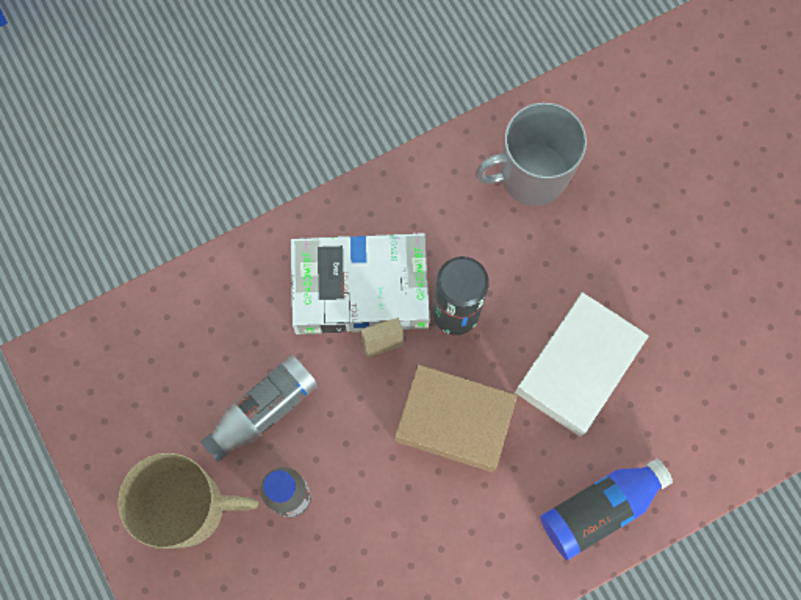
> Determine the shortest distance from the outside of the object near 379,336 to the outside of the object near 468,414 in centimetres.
3.3 cm
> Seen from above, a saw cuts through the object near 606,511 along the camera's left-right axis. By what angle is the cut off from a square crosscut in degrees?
59 deg
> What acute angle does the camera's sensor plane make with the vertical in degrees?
75 deg
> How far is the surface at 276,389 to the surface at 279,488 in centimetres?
13.4 cm
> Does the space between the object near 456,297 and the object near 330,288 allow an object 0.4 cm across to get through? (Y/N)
Y
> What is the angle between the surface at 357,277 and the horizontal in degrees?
0 deg
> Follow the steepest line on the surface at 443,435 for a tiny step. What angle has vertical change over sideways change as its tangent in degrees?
0 deg
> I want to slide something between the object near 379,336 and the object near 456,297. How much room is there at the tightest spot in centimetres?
4.3 cm
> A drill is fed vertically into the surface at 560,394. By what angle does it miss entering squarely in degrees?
0 deg
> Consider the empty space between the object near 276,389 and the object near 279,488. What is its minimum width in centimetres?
4.6 cm
